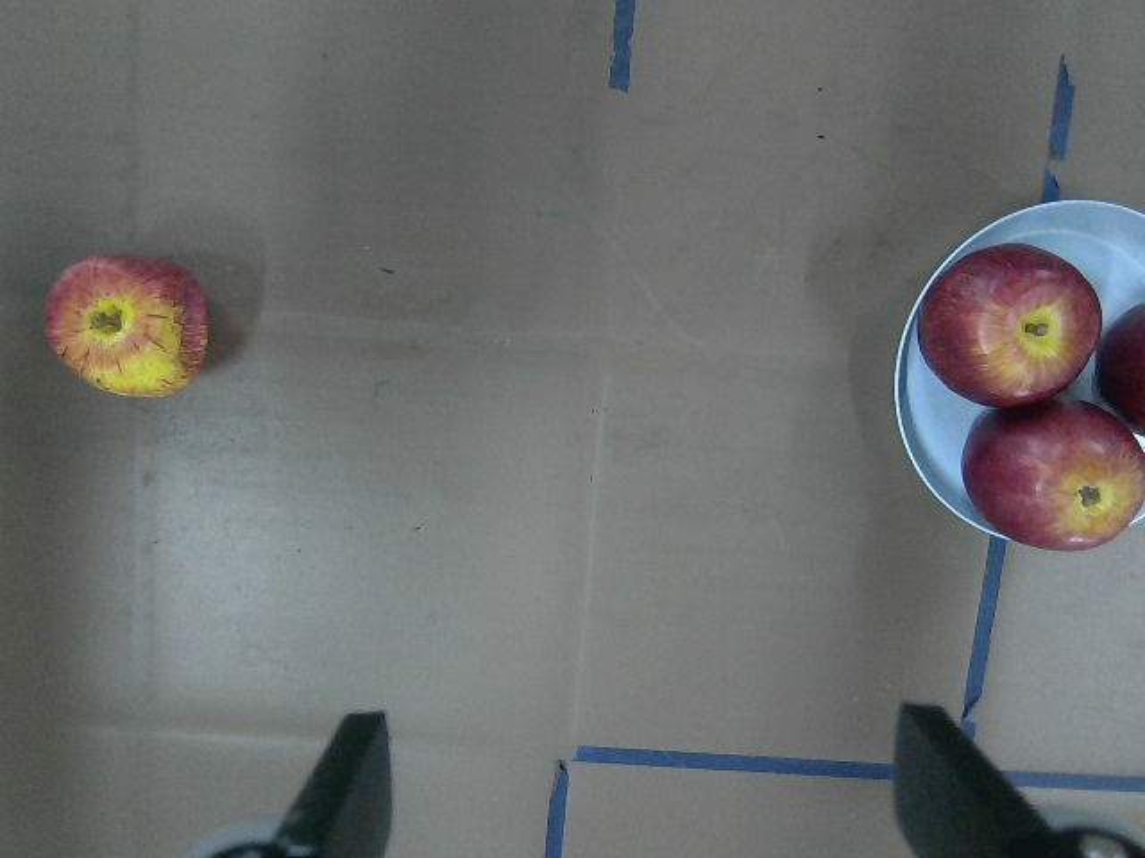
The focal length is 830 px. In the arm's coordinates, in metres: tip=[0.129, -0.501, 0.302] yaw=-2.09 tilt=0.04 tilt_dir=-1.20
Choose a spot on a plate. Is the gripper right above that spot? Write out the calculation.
Plate: pixel (1099, 236)
Going straight down, the gripper lands at: (587, 487)
Error right in the image ≈ 0.277 m
Error up in the image ≈ 0.130 m
Image right, in the arm's axes = (cos(yaw), sin(yaw)) = (cos(-2.09), sin(-2.09)) = (-0.496, -0.868)
Image up, in the arm's axes = (-sin(yaw), cos(yaw)) = (0.868, -0.496)
Move = error right × image right + error up × image up = 0.277 × (-0.496, -0.868) + 0.130 × (0.868, -0.496) = (-0.025, -0.305) m
Target = tip + move = (0.129, -0.501) + (-0.025, -0.305) = (0.104, -0.806) m
Distance to move = √((-0.025)² + (-0.305)²) = 0.306 m
Lined up (within 0.02 m)? 0.306 ≥ 0.02, so no
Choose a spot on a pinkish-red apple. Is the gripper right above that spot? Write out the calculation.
Pinkish-red apple: pixel (1051, 469)
Going straight down, the gripper lands at: (587, 487)
Error right in the image ≈ 0.223 m
Error up in the image ≈ 0.012 m
Image right, in the arm's axes = (cos(yaw), sin(yaw)) = (cos(-2.09), sin(-2.09)) = (-0.496, -0.868)
Image up, in the arm's axes = (-sin(yaw), cos(yaw)) = (0.868, -0.496)
Move = error right × image right + error up × image up = 0.223 × (-0.496, -0.868) + 0.012 × (0.868, -0.496) = (-0.100, -0.200) m
Target = tip + move = (0.129, -0.501) + (-0.100, -0.200) = (0.029, -0.701) m
Distance to move = √((-0.100)² + (-0.200)²) = 0.224 m
Lined up (within 0.02 m)? 0.224 ≥ 0.02, so no
